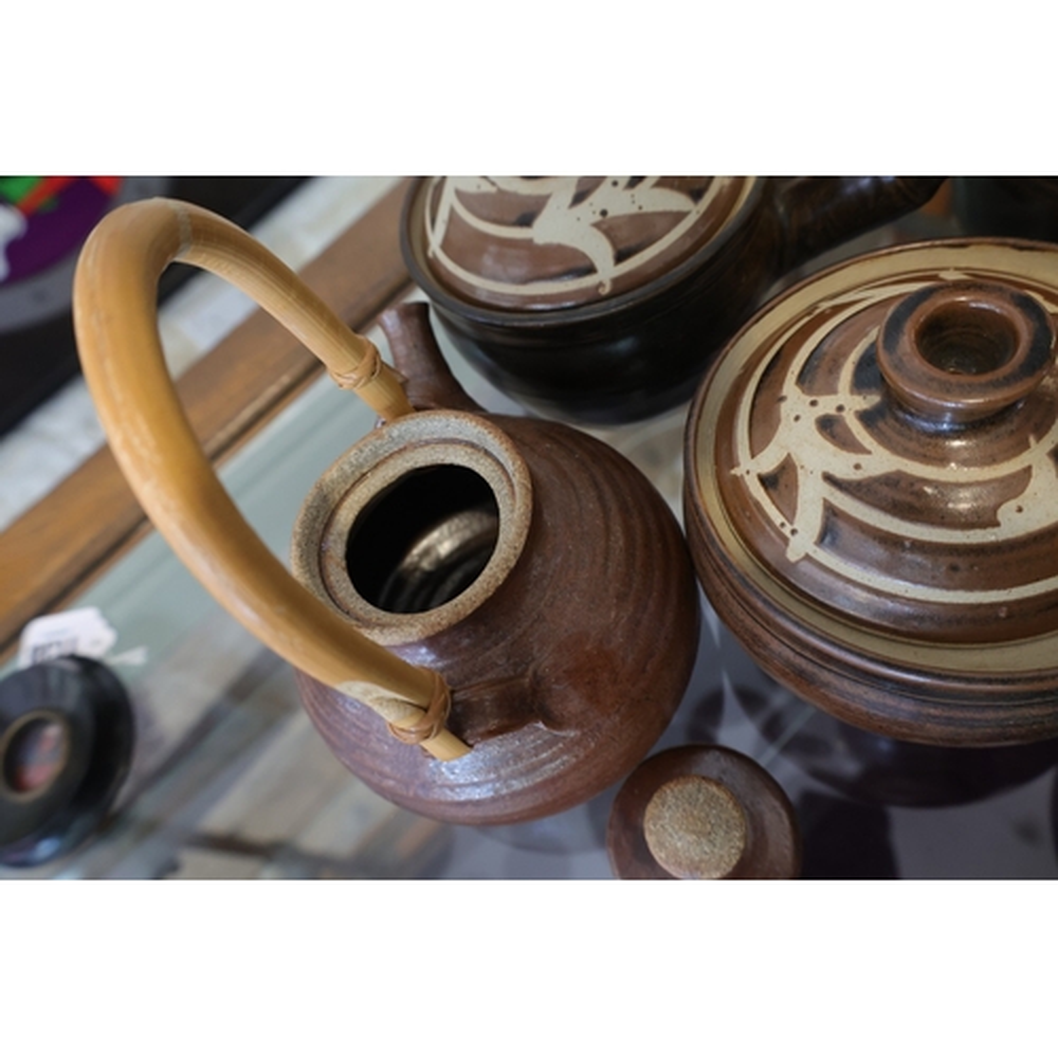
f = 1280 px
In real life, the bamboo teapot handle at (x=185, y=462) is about 6.4 in long.
